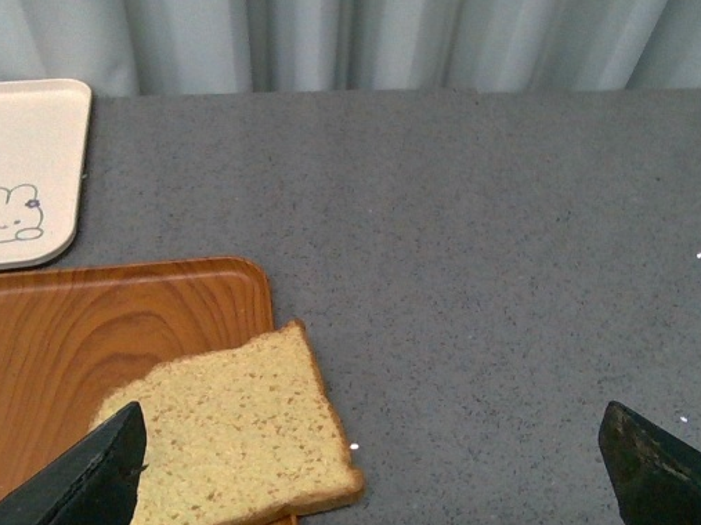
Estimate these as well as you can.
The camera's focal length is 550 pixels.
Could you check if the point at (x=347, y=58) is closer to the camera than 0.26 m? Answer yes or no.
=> No
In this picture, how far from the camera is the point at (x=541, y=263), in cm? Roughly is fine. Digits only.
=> 45
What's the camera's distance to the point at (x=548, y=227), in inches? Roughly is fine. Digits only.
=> 19
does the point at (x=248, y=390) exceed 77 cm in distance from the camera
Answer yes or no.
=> No
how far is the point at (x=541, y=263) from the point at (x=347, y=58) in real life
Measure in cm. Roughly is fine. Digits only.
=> 33
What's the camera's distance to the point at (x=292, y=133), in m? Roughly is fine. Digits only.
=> 0.56
